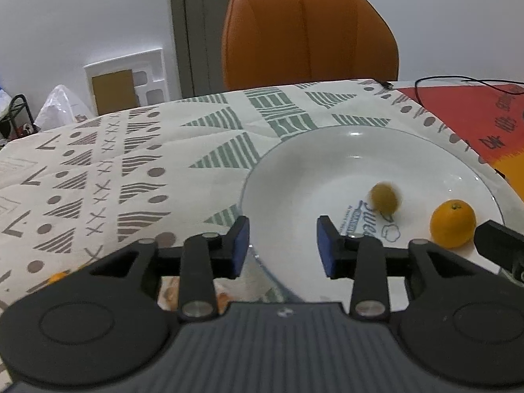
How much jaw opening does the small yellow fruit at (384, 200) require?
0.8 in.
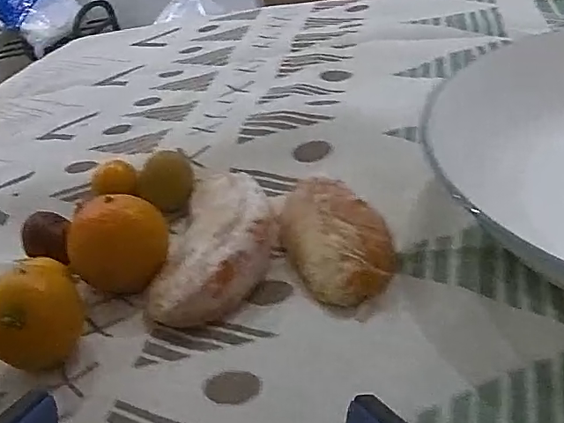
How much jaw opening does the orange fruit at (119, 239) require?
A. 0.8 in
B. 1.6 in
B
